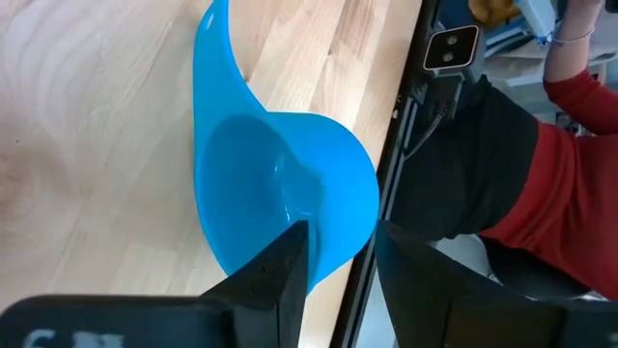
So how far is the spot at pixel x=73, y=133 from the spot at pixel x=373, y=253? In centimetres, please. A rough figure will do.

Around 23 centimetres, point to point.

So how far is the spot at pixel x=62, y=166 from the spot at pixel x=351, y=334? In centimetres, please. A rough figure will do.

Around 23 centimetres, point to point.

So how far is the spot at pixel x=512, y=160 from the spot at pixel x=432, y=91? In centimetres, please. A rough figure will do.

Around 41 centimetres, point to point.

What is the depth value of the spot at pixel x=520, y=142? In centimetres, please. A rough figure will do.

It's about 60 centimetres away.

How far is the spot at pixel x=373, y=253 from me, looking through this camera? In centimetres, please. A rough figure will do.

Approximately 27 centimetres.

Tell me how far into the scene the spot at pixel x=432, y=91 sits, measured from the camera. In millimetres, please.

Somewhere near 289 millimetres.

